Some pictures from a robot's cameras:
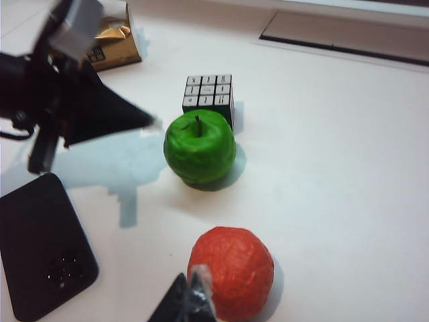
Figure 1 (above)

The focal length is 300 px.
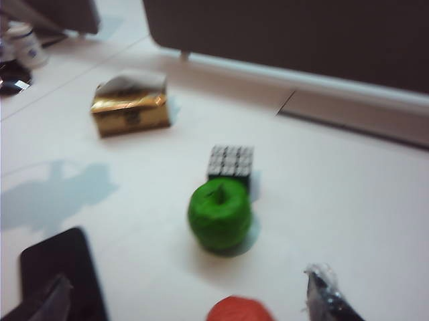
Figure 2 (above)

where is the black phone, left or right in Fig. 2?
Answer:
left
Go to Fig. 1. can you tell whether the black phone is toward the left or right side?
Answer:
left
